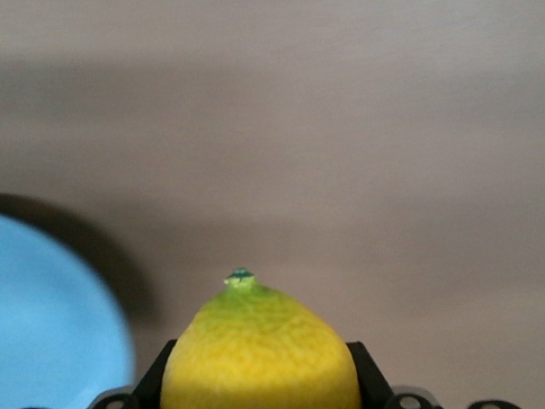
[INFO] the lemon at pixel (261,376) z distance from camera (cm): 10.3
[INFO] pixel (110,222) range from camera (cm): 27.1
[INFO] depth reading for pixel (529,406) (cm): 33.7
[INFO] estimated 3D distance, the lemon at pixel (261,376) to pixel (355,241) (cm): 18.9
[INFO] distance camera to pixel (178,56) (cm): 24.1
[INFO] sensor-to-pixel (423,292) distance (cm): 29.8
[INFO] pixel (54,399) distance to camera (cm): 30.2
[INFO] camera depth of pixel (358,113) (cm): 25.5
